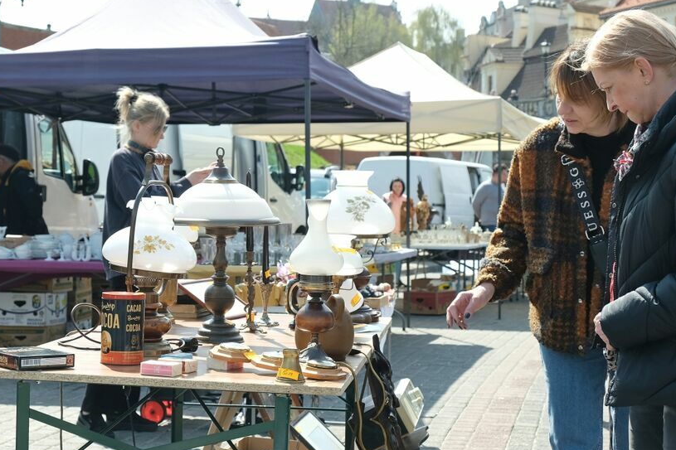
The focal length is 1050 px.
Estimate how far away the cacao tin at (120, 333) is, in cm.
347.1
